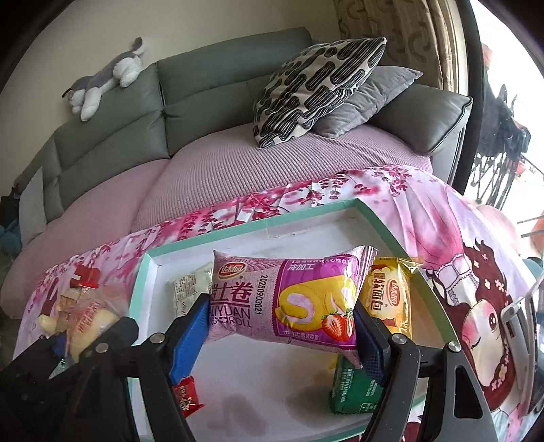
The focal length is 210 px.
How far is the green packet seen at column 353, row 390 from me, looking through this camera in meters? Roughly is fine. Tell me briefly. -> It's 0.10 m away.
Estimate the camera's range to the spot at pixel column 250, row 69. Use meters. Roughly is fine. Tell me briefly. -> Looks like 0.70 m.
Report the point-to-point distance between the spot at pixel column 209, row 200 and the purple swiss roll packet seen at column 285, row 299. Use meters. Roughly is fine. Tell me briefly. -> About 0.32 m, straight-line.
